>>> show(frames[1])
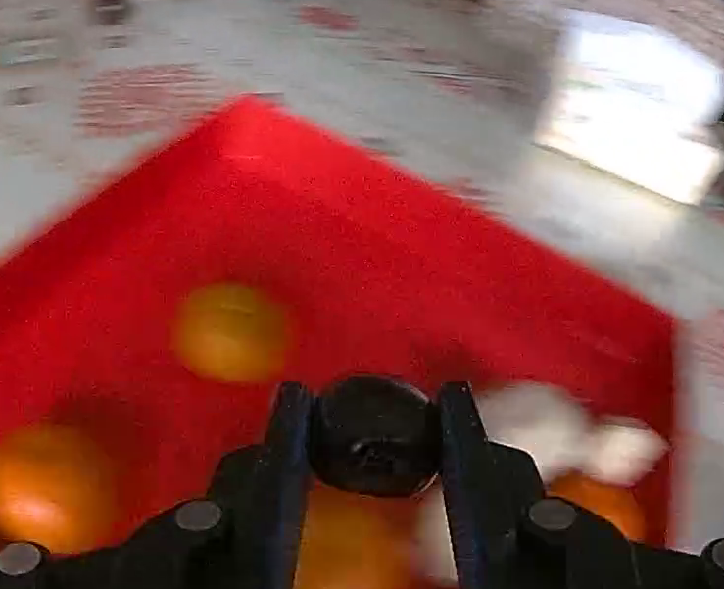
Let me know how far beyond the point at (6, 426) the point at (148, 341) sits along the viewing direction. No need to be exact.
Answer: 4 centimeters
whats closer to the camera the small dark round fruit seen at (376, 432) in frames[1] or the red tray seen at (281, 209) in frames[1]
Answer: the small dark round fruit
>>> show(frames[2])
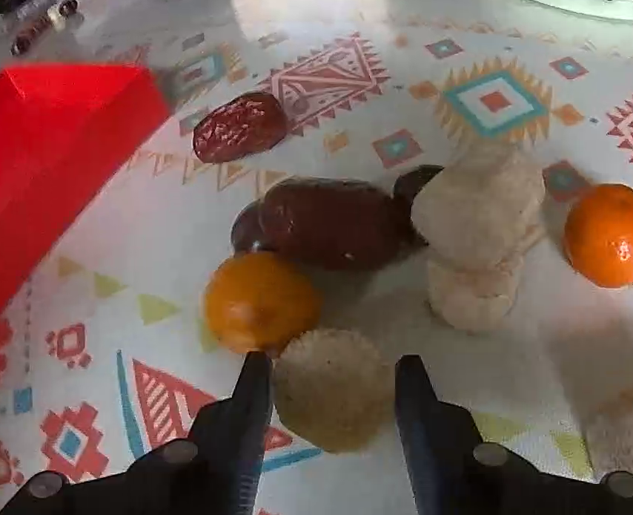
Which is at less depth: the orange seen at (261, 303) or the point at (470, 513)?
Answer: the point at (470, 513)
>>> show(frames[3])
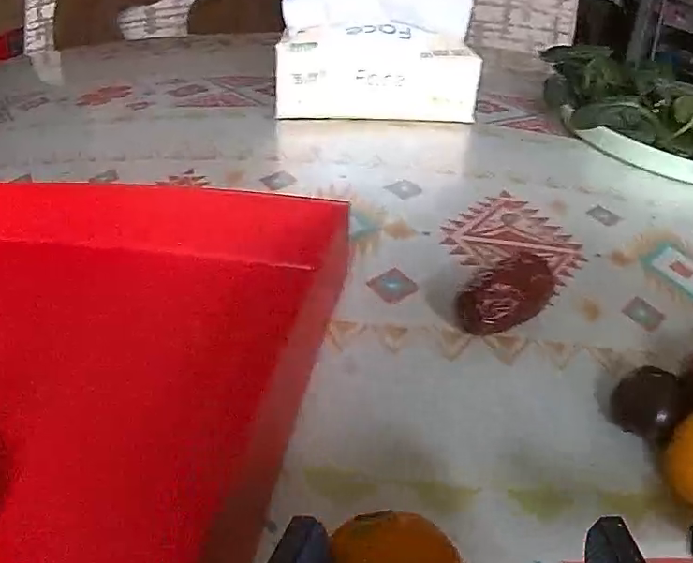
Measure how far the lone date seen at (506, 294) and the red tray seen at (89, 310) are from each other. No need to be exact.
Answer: 17 centimeters
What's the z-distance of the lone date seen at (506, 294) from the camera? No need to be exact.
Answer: 21 centimeters
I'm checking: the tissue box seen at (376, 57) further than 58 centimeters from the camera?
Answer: no
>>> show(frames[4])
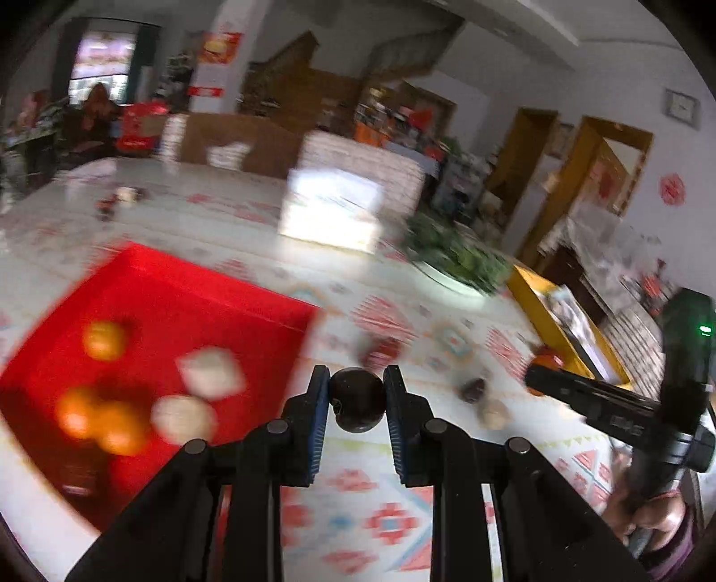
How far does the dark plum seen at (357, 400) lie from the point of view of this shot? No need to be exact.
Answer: 11 centimeters
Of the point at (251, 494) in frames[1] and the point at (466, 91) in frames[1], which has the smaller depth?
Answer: the point at (251, 494) in frames[1]
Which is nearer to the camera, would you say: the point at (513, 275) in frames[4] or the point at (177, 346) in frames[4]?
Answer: the point at (177, 346) in frames[4]
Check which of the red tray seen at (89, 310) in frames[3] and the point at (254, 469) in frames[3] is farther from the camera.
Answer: the red tray seen at (89, 310) in frames[3]
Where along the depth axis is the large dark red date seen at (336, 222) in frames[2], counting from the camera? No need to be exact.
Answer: 12 centimeters
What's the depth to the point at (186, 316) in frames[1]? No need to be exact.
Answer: 18 centimeters
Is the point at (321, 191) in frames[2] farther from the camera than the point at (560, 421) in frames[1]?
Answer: no
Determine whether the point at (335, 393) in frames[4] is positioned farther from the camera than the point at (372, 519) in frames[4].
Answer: no
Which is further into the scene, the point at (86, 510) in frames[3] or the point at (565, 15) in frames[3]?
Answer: the point at (565, 15) in frames[3]
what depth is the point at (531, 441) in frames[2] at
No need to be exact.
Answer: 11 centimeters
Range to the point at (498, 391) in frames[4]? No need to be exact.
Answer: 27 centimeters
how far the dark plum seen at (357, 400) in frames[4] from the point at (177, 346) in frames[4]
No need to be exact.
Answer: 17 centimeters
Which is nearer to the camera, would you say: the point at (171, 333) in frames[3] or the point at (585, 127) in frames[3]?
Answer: the point at (171, 333) in frames[3]
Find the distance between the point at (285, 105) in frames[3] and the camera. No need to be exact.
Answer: 38 centimeters
